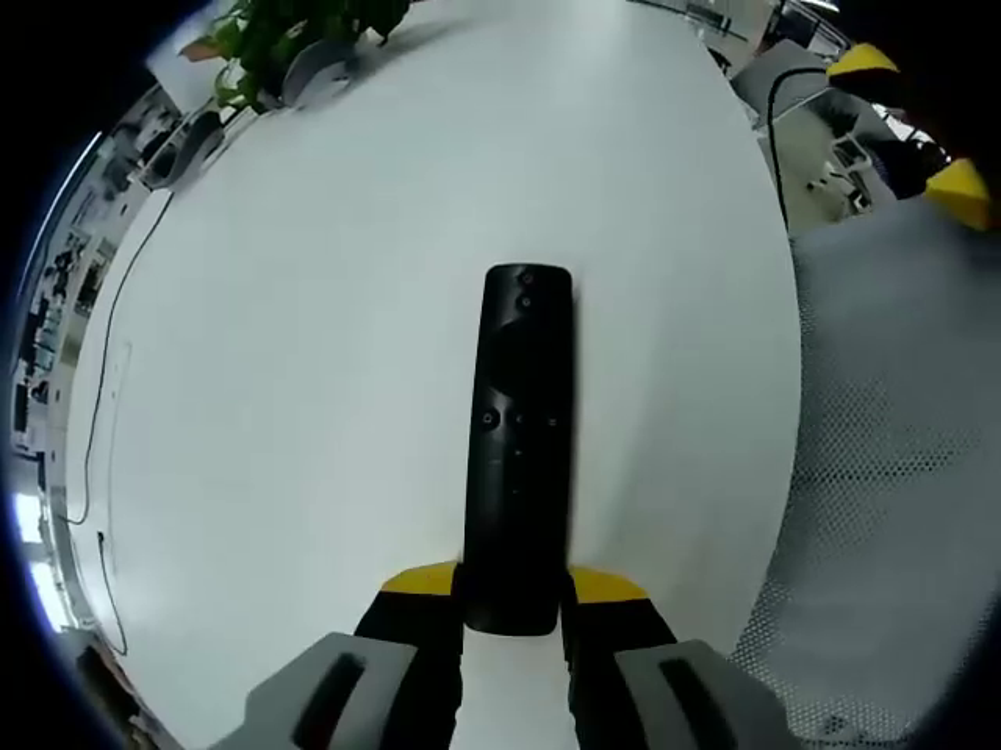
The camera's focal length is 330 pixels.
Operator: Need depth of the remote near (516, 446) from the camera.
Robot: 10.8 cm
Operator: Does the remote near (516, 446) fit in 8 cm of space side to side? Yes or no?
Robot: yes
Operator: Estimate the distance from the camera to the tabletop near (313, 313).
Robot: 14.5 cm
